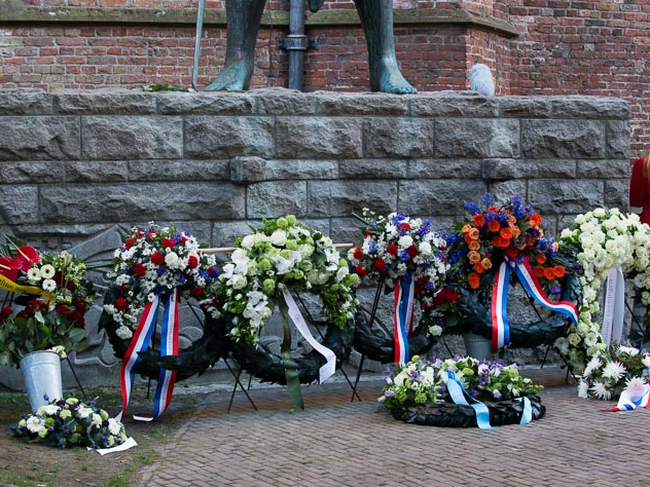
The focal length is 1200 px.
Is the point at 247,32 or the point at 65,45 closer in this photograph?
the point at 247,32

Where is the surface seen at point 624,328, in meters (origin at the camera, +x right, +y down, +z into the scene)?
(2.32, 0.66, 9.29)

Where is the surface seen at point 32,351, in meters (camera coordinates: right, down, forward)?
(-1.71, 0.64, 7.03)

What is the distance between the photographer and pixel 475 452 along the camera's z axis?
6.27m

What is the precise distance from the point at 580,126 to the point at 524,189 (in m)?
0.69

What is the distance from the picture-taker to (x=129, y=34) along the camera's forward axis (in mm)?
13984

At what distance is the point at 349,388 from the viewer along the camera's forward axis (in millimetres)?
8391

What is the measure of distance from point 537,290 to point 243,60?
9.19 feet

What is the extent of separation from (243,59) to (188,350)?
2622 mm

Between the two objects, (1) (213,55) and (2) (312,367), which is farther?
(1) (213,55)

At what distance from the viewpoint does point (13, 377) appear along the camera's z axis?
26.9 ft

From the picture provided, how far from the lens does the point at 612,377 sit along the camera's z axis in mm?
7711

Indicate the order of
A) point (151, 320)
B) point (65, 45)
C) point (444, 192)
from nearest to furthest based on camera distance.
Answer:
point (151, 320) → point (444, 192) → point (65, 45)

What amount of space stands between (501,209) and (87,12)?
7.34 m

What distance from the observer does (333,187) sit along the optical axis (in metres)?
8.69

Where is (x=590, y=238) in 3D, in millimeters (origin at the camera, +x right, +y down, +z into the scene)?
(1848, -32, 8352)

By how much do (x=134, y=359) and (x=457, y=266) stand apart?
2230mm

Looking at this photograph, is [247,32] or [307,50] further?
[307,50]

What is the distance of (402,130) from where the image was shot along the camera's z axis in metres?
8.80

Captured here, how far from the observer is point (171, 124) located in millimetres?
8305

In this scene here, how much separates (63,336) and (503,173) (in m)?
3.56

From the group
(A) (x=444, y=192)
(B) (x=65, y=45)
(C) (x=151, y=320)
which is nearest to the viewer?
(C) (x=151, y=320)

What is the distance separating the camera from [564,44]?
52.4 feet
